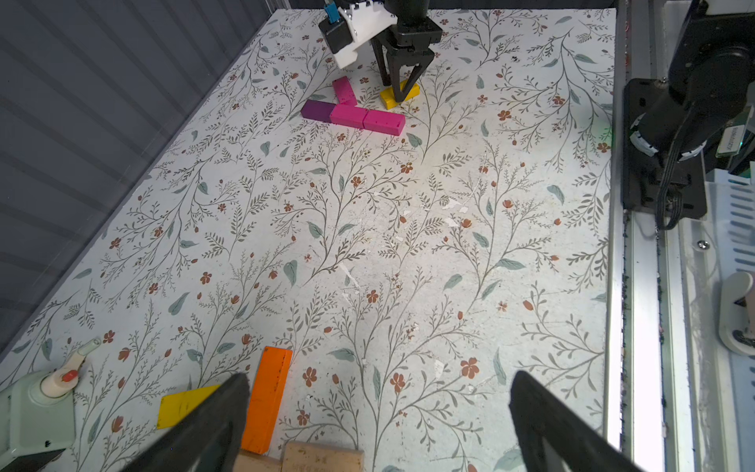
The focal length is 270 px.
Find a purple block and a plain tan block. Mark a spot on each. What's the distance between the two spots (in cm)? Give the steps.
Purple block: at (315, 110), depth ~ 44.4 cm
Plain tan block: at (318, 454), depth ~ 24.4 cm
Difference across the image ~ 38.7 cm
Depth difference = 44.4 - 24.4 = 20.0 cm
Total distance = sqrt(difference across the image**2 + depth difference**2) = sqrt(38.7**2 + 20.0**2) = 43.6 cm
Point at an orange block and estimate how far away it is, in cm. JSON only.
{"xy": [268, 387], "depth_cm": 27.6}
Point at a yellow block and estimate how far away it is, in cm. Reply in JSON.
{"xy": [177, 405], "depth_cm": 28.4}
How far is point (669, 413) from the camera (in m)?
0.225
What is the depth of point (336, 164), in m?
0.405
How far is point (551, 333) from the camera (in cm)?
26.4
